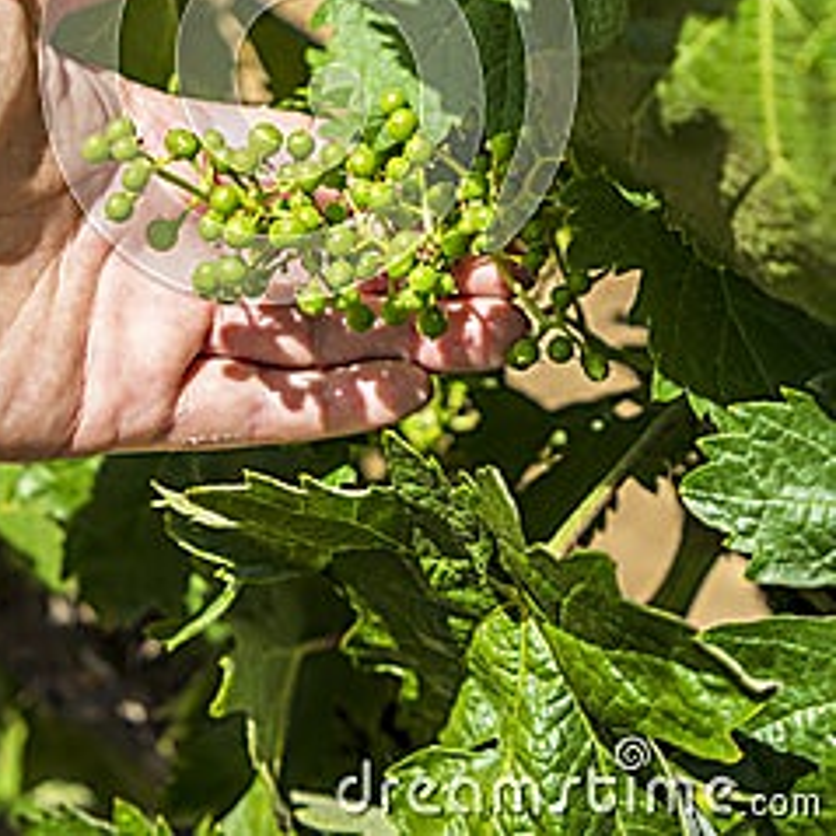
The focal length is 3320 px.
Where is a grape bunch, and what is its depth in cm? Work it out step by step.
Position in the image: (348, 222)
Endpoints: (82, 152), (585, 285)
Apparent size = √((585 − 82)² + (285 − 152)²) = 520 px
Physical size ≈ 12.0 cm
Distance = focal length × physical size ÷ apparent size = 3320 × 12.0 ÷ 520 = 76.6 cm
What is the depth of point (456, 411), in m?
0.953
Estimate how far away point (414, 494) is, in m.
0.778
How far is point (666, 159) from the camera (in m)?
0.672
